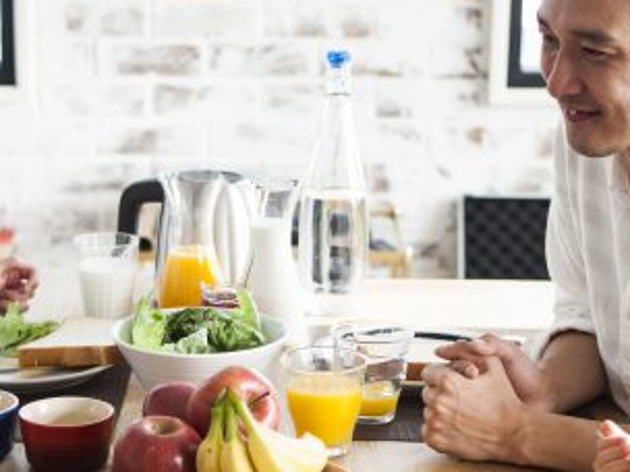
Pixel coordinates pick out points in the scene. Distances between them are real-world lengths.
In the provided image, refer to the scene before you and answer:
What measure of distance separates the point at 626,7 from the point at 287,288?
1.82 feet

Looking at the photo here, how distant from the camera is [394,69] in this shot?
385cm

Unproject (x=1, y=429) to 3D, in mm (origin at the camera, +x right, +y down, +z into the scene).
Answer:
(-323, 199, 1592)

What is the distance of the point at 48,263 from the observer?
3.89 meters

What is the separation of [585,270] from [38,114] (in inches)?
79.4

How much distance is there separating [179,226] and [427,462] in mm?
564

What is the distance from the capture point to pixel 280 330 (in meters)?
1.84

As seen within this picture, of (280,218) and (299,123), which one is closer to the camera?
(280,218)

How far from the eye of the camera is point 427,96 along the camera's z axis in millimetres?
3870

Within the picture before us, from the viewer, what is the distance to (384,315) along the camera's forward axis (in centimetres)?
225

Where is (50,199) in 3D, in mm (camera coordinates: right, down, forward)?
(-656, -91, 3883)

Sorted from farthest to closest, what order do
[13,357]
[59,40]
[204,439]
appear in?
[59,40] → [13,357] → [204,439]

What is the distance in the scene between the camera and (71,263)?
3905 millimetres

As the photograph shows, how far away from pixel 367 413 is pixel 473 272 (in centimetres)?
212

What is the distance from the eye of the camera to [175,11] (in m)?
3.81

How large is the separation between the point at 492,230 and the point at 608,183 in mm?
1798

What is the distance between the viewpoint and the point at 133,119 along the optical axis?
385 cm

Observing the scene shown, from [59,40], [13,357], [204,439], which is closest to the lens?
[204,439]

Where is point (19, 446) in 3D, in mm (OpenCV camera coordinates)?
(-319, 227, 1676)

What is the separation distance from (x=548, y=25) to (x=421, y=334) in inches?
17.8

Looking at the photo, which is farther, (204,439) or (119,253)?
(119,253)

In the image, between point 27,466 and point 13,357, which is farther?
point 13,357

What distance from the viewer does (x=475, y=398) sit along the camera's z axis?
65.3 inches
